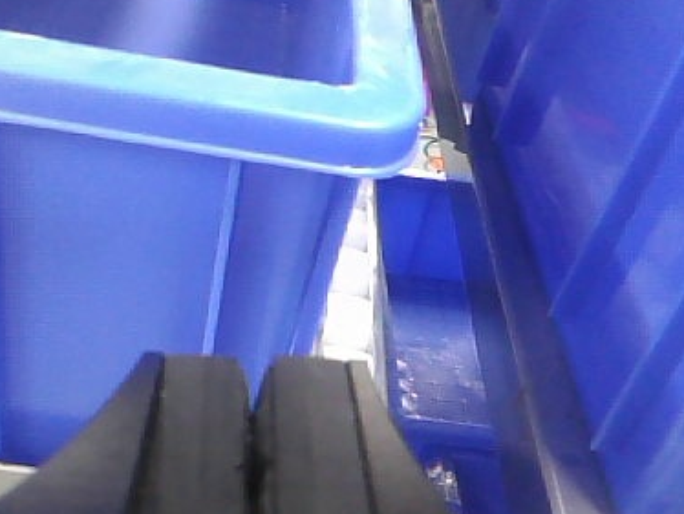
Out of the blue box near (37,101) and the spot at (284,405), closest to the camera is the spot at (284,405).
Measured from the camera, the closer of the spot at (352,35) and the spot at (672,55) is the spot at (352,35).
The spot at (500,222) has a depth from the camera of 18.3 in.
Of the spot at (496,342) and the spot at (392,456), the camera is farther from the spot at (496,342).
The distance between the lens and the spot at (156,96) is 7.8 in.
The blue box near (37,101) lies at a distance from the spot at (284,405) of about 4.9 in.
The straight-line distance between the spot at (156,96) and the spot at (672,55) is 8.0 in.
